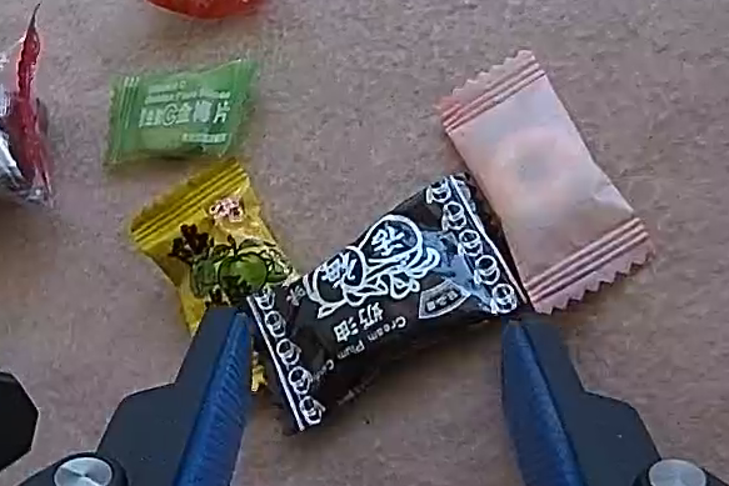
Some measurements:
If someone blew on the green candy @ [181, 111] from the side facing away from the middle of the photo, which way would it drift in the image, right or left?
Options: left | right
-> right
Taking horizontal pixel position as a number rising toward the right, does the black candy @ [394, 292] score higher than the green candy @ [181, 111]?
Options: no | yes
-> yes
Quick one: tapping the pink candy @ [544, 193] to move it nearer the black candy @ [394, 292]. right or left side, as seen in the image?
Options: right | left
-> right
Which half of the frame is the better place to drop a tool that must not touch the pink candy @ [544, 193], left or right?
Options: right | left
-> left
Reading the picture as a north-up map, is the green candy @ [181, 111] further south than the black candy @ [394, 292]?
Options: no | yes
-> no
